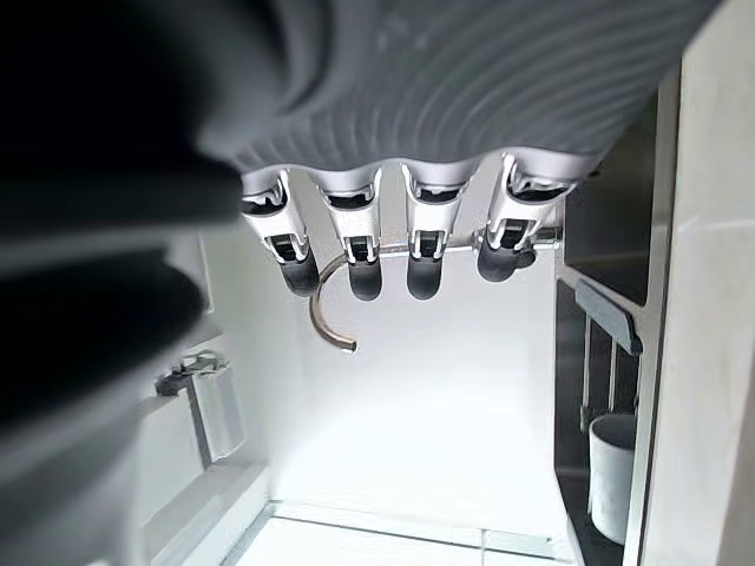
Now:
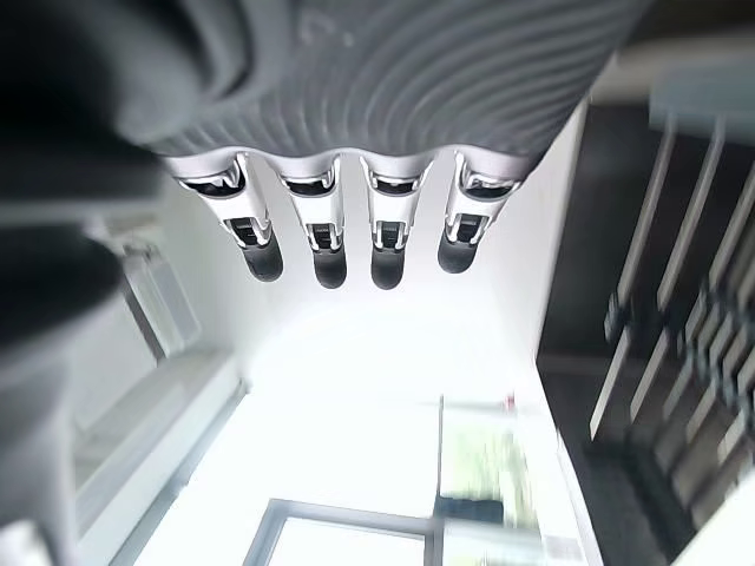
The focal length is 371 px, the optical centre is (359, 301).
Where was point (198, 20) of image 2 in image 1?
on the gripper
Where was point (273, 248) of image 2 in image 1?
moved
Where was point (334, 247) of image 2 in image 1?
moved
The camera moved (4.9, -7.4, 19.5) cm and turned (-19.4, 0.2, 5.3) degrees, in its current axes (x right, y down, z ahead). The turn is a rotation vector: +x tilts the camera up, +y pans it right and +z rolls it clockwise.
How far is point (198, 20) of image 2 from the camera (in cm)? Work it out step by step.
Match in image 1: it moves with the camera, so can't triangulate
Estimated depth ≈ 4.2 cm
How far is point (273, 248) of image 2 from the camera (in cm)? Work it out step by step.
Match in image 1: it moved, so can't triangulate
Estimated depth ≈ 14.7 cm
